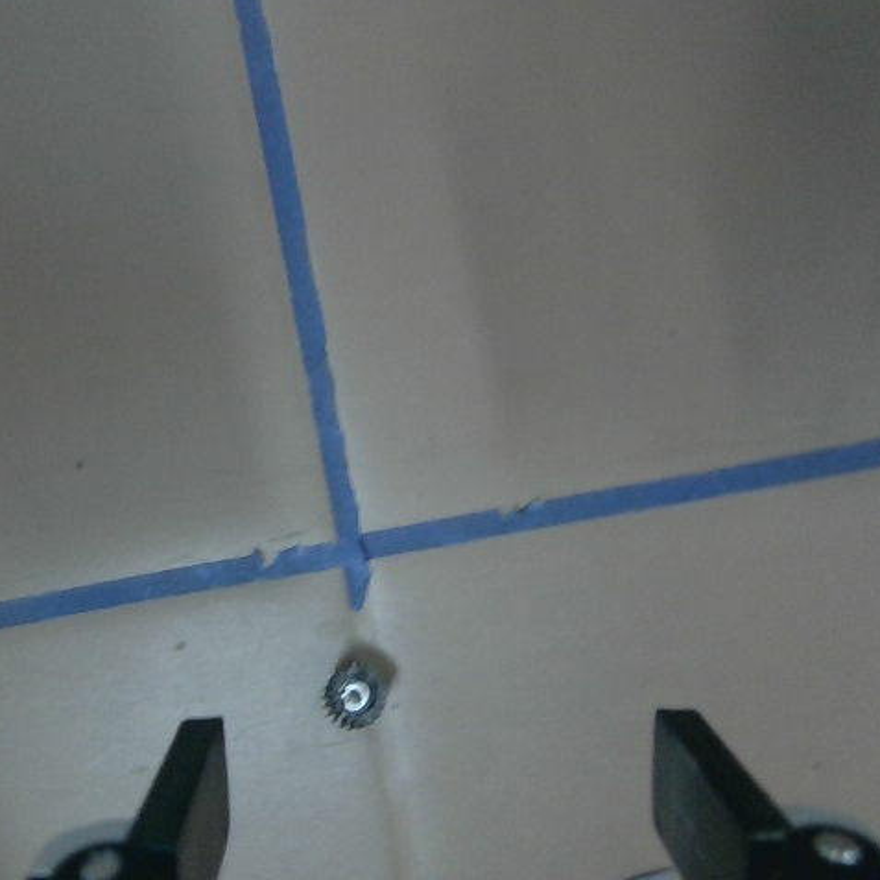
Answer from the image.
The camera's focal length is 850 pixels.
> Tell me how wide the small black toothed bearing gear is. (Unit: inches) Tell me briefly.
Close to 0.9 in.
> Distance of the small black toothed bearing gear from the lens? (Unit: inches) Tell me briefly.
12.6 in from the camera.
